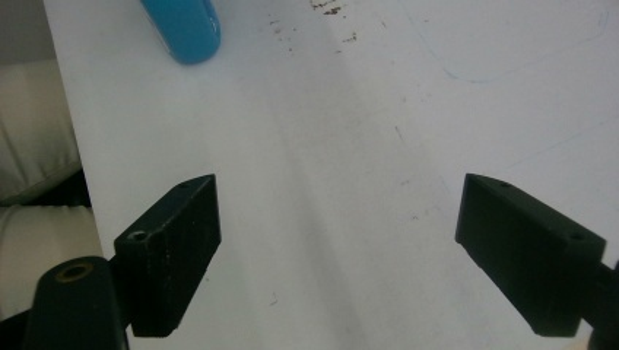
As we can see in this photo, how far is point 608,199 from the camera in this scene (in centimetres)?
23.9

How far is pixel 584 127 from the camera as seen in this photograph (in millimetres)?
255

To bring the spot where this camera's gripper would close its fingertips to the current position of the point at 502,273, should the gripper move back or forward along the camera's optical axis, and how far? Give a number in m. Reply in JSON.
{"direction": "back", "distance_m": 0.031}

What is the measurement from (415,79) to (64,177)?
0.49 metres

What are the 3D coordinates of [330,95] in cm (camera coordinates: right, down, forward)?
(1.8, -6.6, 26.0)

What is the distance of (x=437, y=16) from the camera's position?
283 millimetres

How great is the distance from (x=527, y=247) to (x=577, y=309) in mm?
14

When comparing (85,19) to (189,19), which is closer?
(189,19)

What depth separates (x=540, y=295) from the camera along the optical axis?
0.07 metres

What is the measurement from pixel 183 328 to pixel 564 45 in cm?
38.4

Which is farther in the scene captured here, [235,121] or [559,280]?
[235,121]

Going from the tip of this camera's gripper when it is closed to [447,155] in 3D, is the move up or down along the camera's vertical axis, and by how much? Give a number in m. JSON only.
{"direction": "up", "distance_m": 0.024}

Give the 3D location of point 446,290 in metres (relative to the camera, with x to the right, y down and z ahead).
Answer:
(0.096, 0.080, 0.219)

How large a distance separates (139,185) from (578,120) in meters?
0.35

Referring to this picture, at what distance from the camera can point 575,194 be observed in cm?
24.0

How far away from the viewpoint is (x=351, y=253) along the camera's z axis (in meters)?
0.23

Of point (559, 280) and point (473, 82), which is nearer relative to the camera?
point (559, 280)

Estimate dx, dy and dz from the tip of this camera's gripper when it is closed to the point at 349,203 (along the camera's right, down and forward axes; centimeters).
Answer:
(2.2, 1.2, 12.3)

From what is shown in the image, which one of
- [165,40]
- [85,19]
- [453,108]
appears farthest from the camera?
[85,19]

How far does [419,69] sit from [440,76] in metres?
0.02

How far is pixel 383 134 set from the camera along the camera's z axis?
0.822ft

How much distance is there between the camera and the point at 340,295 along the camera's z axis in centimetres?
21.8

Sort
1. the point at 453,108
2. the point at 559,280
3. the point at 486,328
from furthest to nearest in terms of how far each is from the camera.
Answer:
the point at 453,108, the point at 486,328, the point at 559,280

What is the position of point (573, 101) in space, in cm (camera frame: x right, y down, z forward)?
(22.1, -6.2, 26.2)

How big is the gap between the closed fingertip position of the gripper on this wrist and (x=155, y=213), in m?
0.06

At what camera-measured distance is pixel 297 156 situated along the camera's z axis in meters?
0.24

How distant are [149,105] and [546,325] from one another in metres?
0.28
